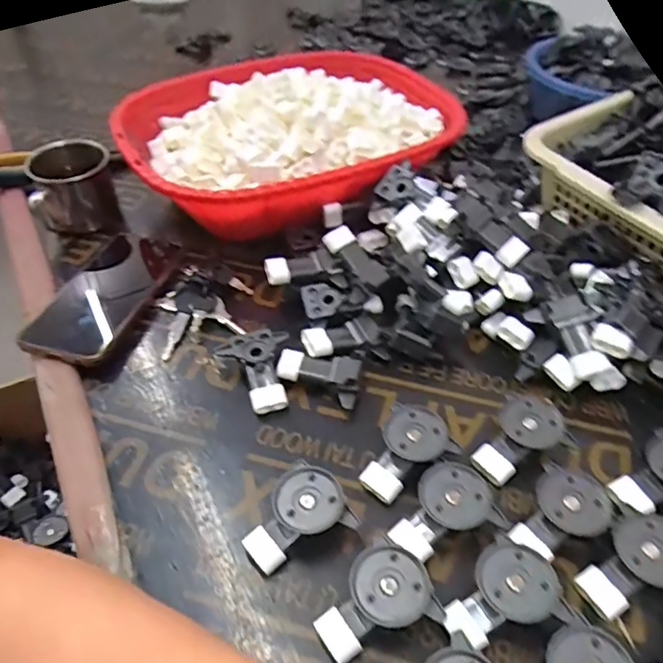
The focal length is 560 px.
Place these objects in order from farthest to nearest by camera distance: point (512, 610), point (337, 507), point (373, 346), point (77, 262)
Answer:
point (77, 262) → point (373, 346) → point (337, 507) → point (512, 610)

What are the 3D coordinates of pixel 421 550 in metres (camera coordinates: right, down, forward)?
(0.055, 0.135, 0.342)

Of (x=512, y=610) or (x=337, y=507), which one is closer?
(x=512, y=610)

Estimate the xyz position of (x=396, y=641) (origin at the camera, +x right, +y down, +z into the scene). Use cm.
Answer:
(3.8, 18.0, 32.4)

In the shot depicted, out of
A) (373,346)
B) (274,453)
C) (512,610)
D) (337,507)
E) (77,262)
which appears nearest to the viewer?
(512,610)

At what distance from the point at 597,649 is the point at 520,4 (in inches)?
40.25

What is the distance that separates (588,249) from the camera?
477mm

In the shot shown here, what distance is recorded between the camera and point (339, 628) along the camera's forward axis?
1.025 ft

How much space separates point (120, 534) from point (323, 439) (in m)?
0.149

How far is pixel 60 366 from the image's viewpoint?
442 mm

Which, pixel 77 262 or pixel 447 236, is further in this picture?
pixel 77 262

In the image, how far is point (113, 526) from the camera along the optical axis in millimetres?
359

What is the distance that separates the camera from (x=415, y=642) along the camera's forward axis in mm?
322

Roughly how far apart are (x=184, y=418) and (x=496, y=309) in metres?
0.269

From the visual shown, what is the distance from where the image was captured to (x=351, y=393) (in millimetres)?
427

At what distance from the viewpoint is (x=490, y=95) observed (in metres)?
0.800

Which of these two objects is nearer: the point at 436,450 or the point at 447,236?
the point at 436,450

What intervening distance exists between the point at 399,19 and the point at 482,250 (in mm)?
693

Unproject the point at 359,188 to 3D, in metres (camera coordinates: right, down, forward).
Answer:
(0.027, -0.137, 0.536)

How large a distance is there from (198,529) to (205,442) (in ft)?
0.224

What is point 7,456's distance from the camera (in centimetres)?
71.1

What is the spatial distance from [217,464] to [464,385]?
7.98 inches

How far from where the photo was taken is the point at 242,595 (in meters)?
0.335
